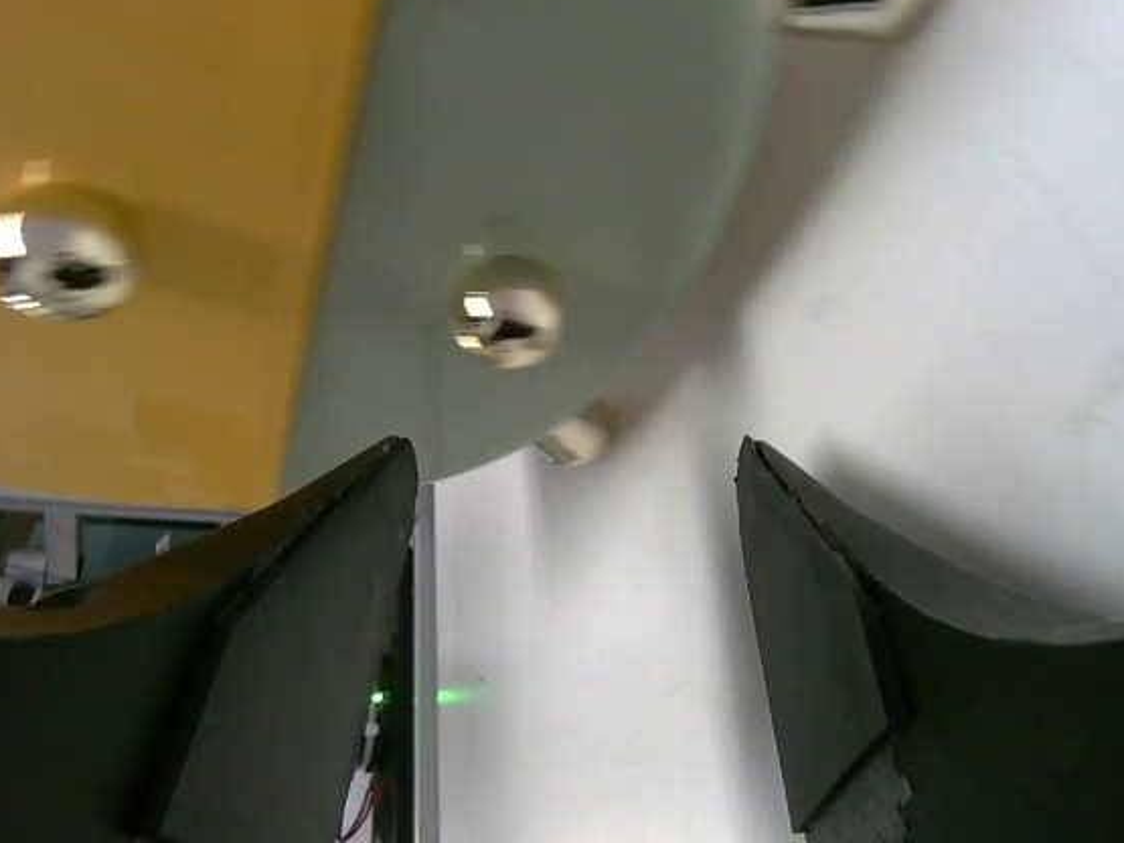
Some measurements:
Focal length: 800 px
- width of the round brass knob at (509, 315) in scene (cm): 2.2
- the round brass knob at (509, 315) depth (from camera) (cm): 15.8
